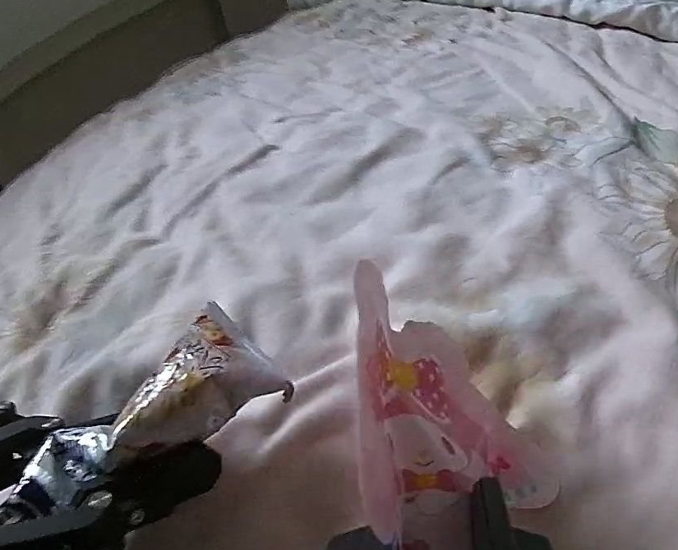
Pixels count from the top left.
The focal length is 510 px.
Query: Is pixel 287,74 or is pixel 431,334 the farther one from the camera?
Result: Pixel 287,74.
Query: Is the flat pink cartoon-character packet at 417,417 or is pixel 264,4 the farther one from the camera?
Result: Pixel 264,4.
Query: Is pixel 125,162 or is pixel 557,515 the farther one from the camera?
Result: Pixel 125,162.
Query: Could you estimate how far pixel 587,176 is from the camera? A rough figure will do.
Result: 254 mm.
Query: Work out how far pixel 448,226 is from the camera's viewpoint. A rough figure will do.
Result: 242 mm.
